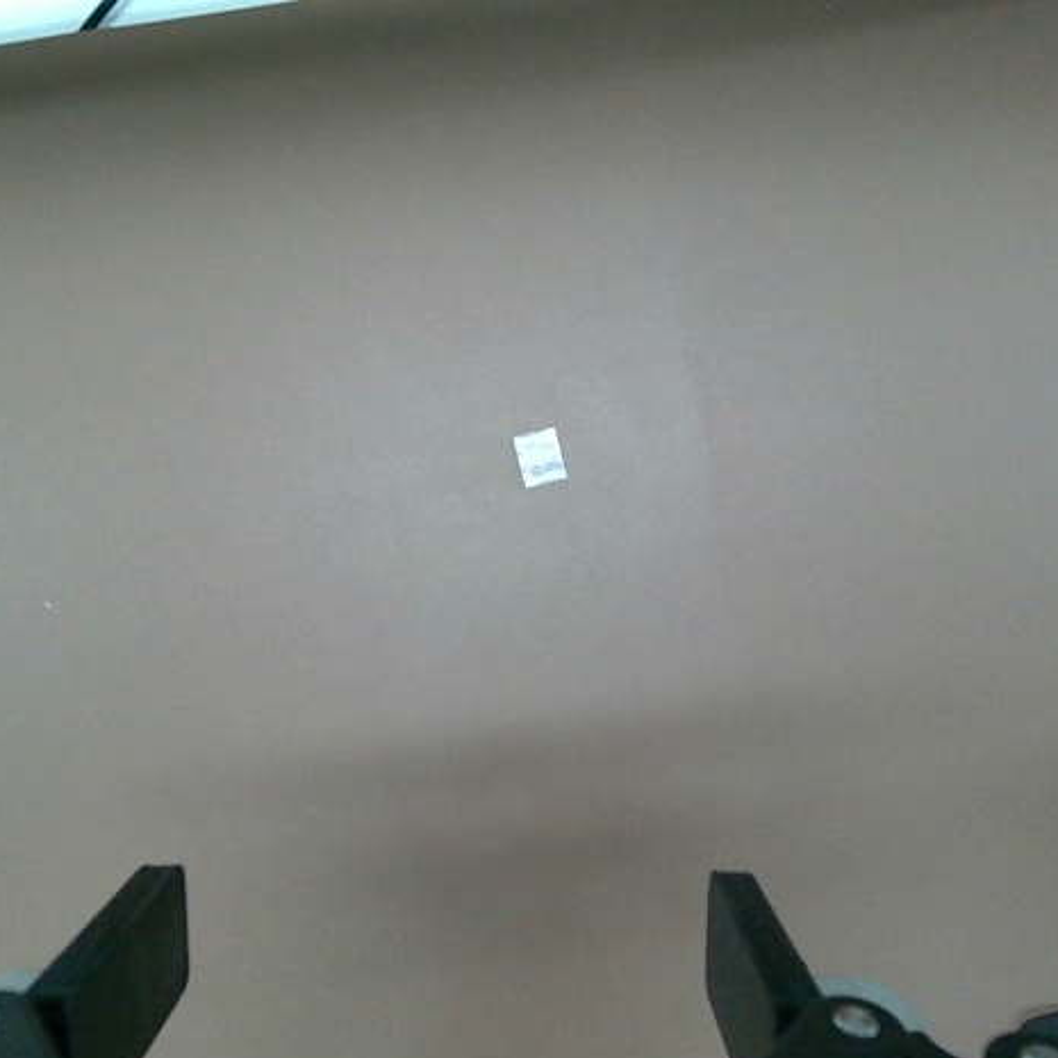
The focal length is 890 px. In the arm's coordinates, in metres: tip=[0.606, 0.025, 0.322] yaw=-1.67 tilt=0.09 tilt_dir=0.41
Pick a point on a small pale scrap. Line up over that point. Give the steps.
Small pale scrap: at (540, 460)
Spot straight below the gripper: (516, 663)
Offset right in the image ≈ 0.016 m
Offset up in the image ≈ 0.112 m
Image right, in the arm's axes = (cos(yaw), sin(yaw)) = (cos(-1.67), sin(-1.67)) = (-0.099, -0.995)
Image up, in the arm's axes = (-sin(yaw), cos(yaw)) = (0.995, -0.099)
Move = offset right · image right + offset up · image up = 0.016 · (-0.099, -0.995) + 0.112 · (0.995, -0.099) = (0.110, -0.027) m
Goal = tip + move = (0.606, 0.025) + (0.110, -0.027) = (0.716, -0.002) m
Distance to move = √(0.110² + (-0.027)²) = 0.113 m
Lined up already (within 0.02 m)? 0.113 ≥ 0.02, so no
